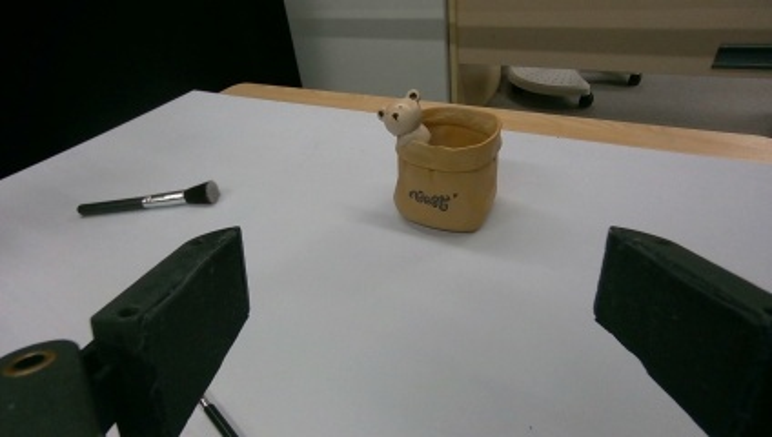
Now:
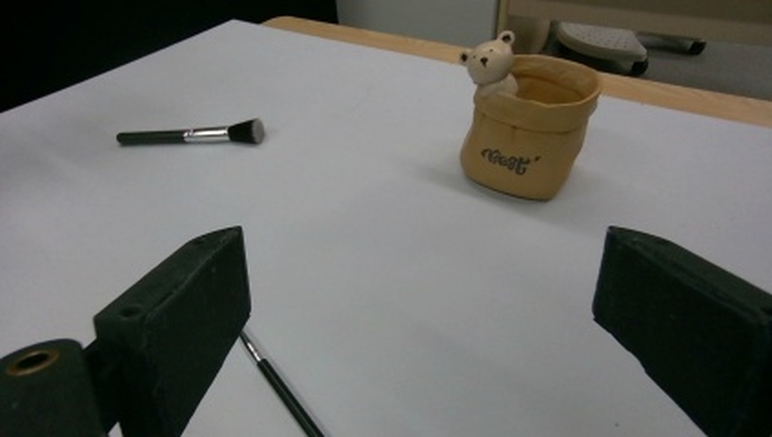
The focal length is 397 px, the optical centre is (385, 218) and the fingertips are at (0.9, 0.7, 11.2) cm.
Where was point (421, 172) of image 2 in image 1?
[362, 216]
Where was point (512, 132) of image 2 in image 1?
[430, 174]
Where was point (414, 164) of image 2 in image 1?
[356, 210]
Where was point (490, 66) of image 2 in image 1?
[401, 120]
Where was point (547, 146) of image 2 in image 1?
[461, 184]
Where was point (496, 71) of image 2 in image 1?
[407, 124]
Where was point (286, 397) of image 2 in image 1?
out of view
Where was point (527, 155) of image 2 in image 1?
[446, 193]
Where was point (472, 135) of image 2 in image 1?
[400, 180]
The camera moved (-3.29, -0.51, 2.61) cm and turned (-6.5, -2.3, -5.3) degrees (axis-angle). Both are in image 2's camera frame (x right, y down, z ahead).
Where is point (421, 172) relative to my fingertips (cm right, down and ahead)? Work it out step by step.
In image 1: (362, 216)
Lens distortion: small
Without the rotation = (362, 216) rotated by (6.5, 2.3, 5.3) degrees = (380, 169)
Parallax in x = 380 - 421 = -41 px
Pixels from centre = 380 - 385 = -5 px
Depth = (focal length * move right - pixels from centre * move ahead) / parallax = (397 * (-3.29) - (-5) * 2.61) / (-41) = (-1306.13 - (-13.05)) / (-41) = -1293.08 / (-41) = 31.5 cm
Right of the camera = (x - centre x) * depth / focal length = (421 - 385) * 31.5 / 397 = 2.9 cm
Down from the camera = (y - centre y) * depth / focal length = (172 - 218) * 31.5 / 397 = -3.6 cm
Offset = (right, down, depth) - fingertips = (2.9, -3.6, 31.5) - (0.9, 0.7, 11.2) = (2.0, -4.3, 20.3) cm
Between the fingers? no
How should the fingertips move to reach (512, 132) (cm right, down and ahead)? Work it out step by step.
In image 1: (430, 174)
Lens distortion: small
Without the rotation = (430, 174) rotated by (6.5, 2.3, 5.3) degrees = (453, 133)
Parallax in x = 453 - 512 = -59 px
Pixels from centre = 453 - 385 = 68 px
Depth = (focal length * move right - pixels from centre * move ahead) / parallax = (397 * (-3.29) - 68 * 2.61) / (-59) = (-1306.13 - 177.48) / (-59) = -1483.61 / (-59) = 25.1 cm
Right of the camera = (x - centre x) * depth / focal length = (512 - 385) * 25.1 / 397 = 8.0 cm
Down from the camera = (y - centre y) * depth / focal length = (132 - 218) * 25.1 / 397 = -5.4 cm
Offset = (right, down, depth) - fingertips = (8.0, -5.4, 25.1) - (0.9, 0.7, 11.2) = (7.1, -6.1, 13.9) cm
Between the fingers? no
